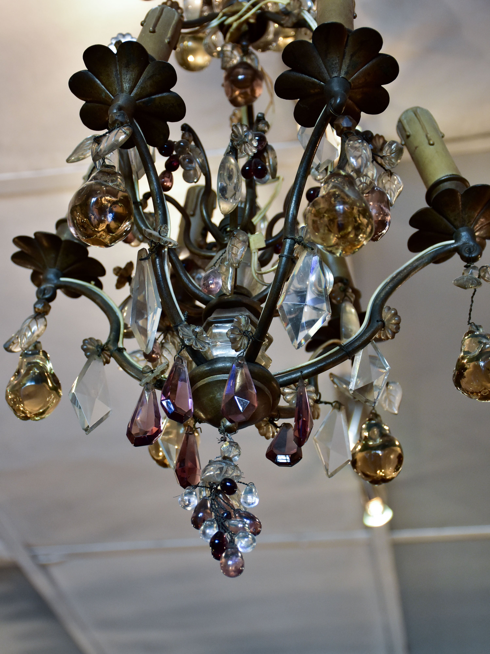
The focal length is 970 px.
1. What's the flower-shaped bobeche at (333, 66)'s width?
3.4 in
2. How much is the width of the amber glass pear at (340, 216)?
1.6 in
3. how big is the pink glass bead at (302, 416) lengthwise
1.8 in
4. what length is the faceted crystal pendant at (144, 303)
2.8 in
